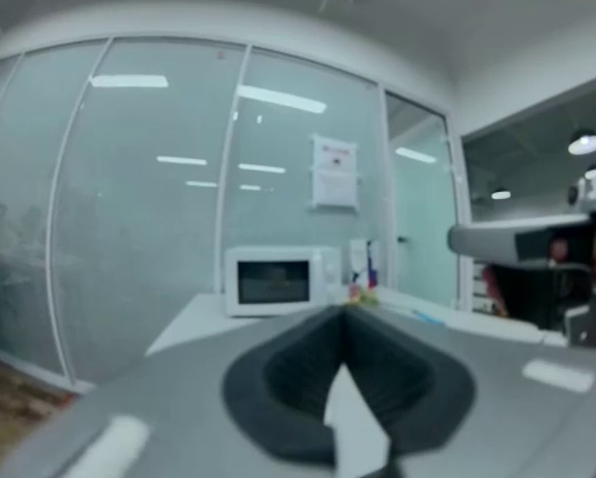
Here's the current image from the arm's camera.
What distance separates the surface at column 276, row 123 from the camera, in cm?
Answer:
Depth: 117 centimetres.
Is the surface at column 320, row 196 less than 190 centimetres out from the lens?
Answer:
Yes.
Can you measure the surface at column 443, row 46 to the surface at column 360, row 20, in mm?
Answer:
1350 millimetres or so.
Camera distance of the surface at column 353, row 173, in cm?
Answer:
Estimated at 128 centimetres.
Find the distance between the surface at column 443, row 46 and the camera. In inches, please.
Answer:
Roughly 61 inches.
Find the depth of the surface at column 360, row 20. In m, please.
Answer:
Depth: 1.30 metres.
